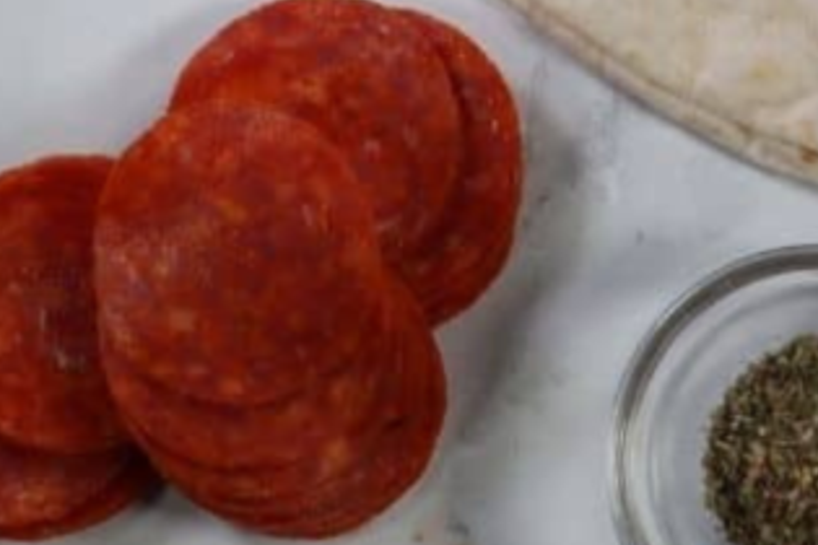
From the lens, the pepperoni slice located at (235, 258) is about 21.0 inches away.
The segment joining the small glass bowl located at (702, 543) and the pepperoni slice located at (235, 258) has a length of 3.8 inches.
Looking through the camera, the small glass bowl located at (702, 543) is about 22.4 inches away.
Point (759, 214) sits 22.7 inches from the camera.
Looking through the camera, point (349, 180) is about 21.3 inches away.
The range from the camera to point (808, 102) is 22.2 inches.
